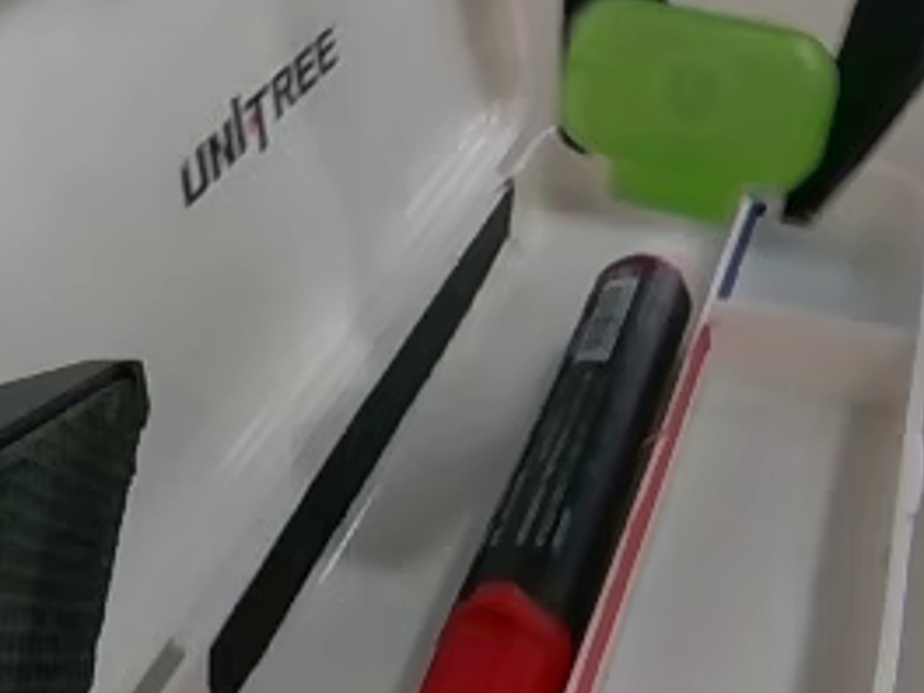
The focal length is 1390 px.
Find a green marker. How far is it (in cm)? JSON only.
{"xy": [705, 110], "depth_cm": 16.2}
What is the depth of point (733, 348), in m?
0.241
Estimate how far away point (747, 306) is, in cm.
23.9
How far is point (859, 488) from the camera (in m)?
0.221
